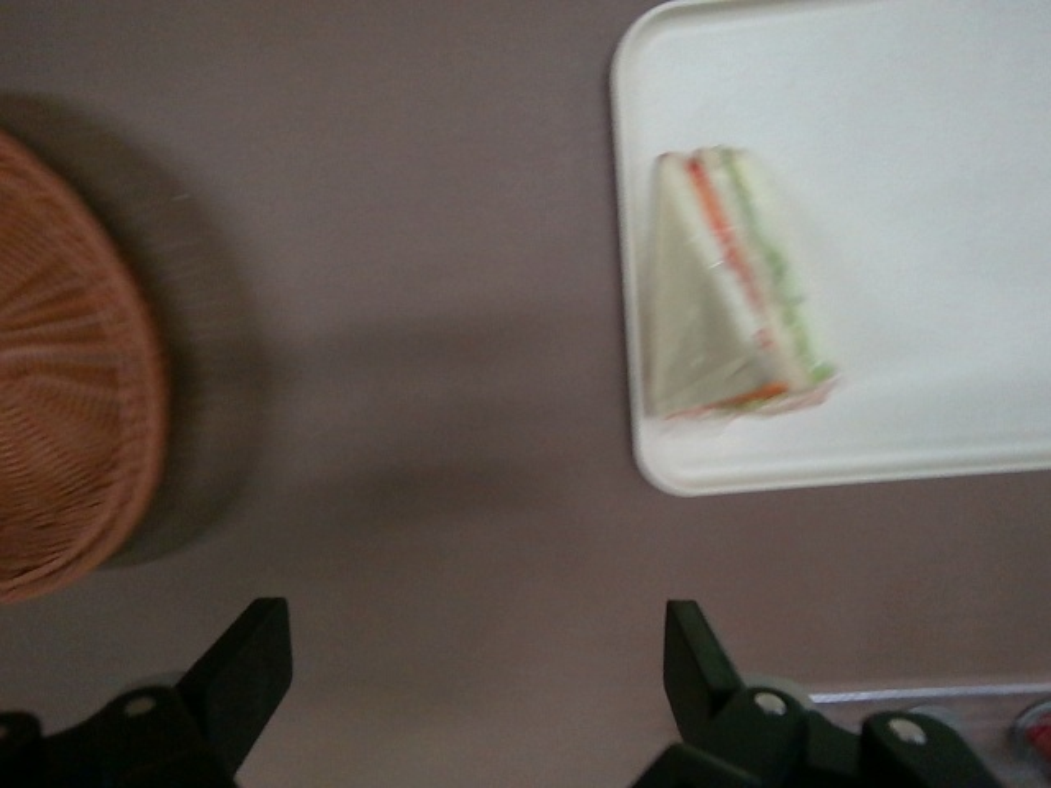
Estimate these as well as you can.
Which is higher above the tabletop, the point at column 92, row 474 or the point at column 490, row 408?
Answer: the point at column 92, row 474
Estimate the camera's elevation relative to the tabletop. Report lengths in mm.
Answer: 367 millimetres
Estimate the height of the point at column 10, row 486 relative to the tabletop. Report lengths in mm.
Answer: 25 millimetres
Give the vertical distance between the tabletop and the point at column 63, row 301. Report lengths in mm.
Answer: 17 millimetres
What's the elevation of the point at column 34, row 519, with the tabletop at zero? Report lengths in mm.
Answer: 31 millimetres
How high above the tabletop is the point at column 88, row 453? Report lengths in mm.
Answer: 20 millimetres
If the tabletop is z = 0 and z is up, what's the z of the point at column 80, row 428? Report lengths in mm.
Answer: 15 millimetres
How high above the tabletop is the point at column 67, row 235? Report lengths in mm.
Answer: 40 millimetres
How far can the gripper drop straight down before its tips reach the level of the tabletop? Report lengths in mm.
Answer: 226 millimetres
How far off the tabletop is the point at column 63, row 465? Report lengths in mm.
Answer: 22 millimetres
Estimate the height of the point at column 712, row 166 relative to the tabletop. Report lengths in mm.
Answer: 0 millimetres
